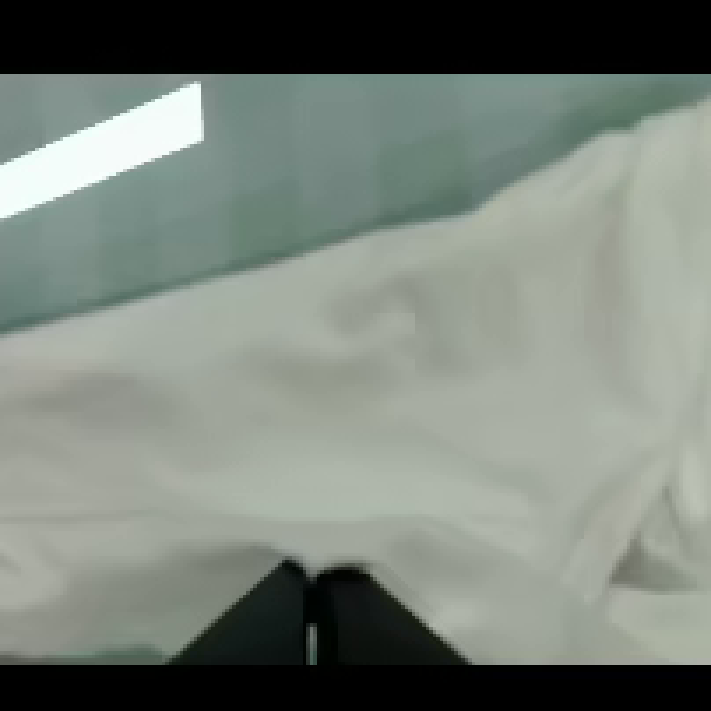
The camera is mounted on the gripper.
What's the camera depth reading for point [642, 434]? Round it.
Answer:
0.30 m
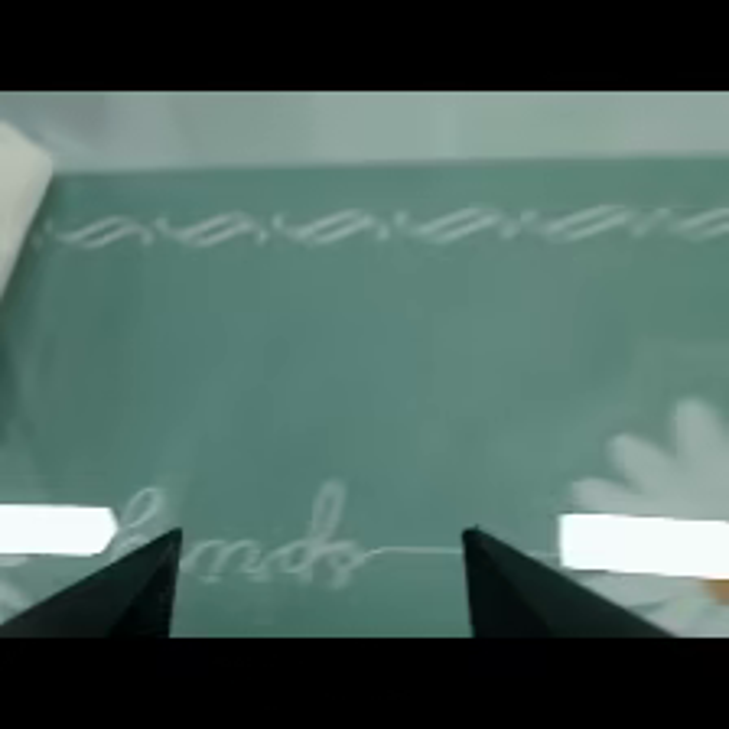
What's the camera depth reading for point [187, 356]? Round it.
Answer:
0.25 m
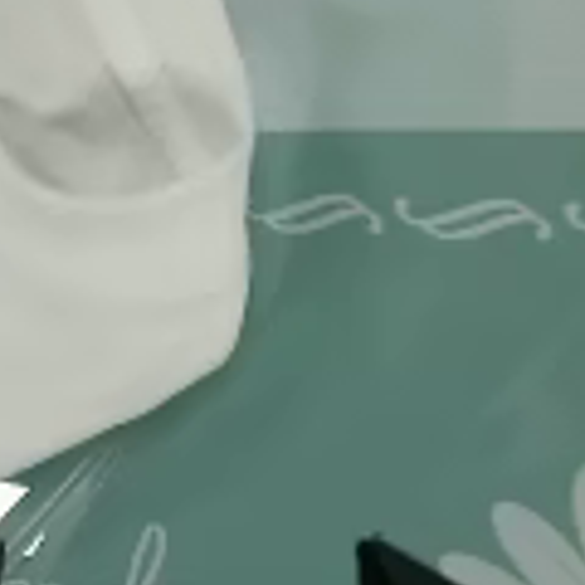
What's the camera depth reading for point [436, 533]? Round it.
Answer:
0.28 m
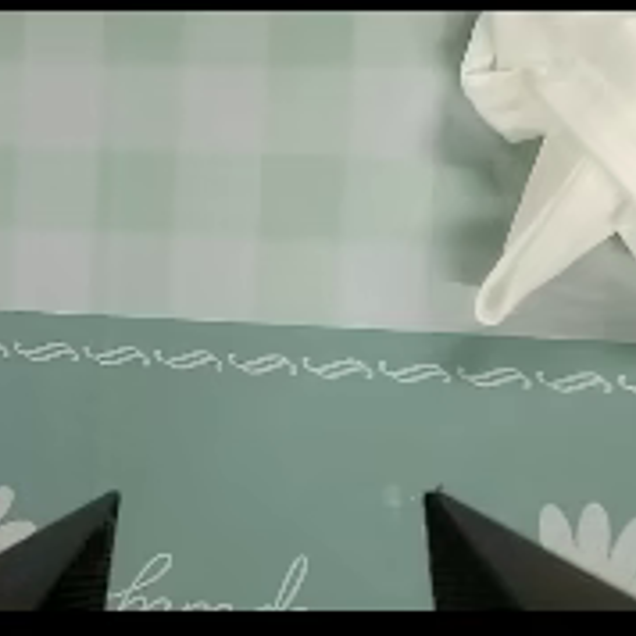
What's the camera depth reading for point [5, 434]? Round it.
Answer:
0.40 m
